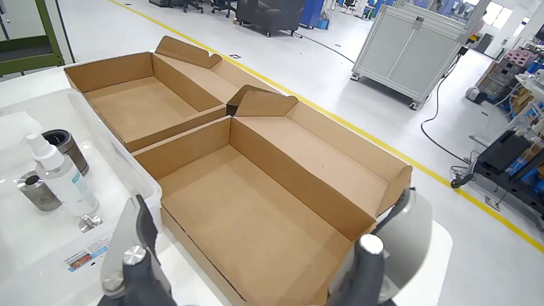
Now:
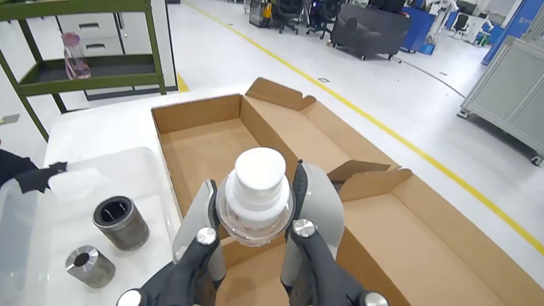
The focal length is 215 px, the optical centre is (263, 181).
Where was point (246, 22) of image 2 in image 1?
[145, 1]
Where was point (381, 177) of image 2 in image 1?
[273, 100]
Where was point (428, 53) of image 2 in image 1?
[324, 28]
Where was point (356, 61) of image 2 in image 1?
[262, 37]
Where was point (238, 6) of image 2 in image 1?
out of view
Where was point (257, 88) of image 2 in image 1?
[164, 46]
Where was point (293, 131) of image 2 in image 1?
[203, 78]
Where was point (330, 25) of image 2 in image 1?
[234, 3]
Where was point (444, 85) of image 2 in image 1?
[339, 55]
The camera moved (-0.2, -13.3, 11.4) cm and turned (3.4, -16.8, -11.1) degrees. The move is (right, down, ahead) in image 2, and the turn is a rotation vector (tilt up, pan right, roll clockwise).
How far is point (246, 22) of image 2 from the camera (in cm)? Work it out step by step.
Match in image 1: (145, 1)
Lens distortion: too large to triangulate
Estimated depth ~ 380.9 cm
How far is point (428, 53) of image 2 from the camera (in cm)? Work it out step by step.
Match in image 1: (324, 28)
Lens distortion: too large to triangulate
Estimated depth ~ 363.8 cm
